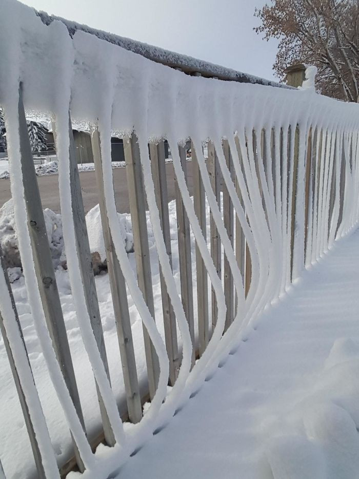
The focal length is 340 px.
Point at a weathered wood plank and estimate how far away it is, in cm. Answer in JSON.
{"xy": [46, 268], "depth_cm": 67.1}
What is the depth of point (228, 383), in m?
0.889
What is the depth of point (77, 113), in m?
0.654
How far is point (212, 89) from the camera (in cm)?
81.6
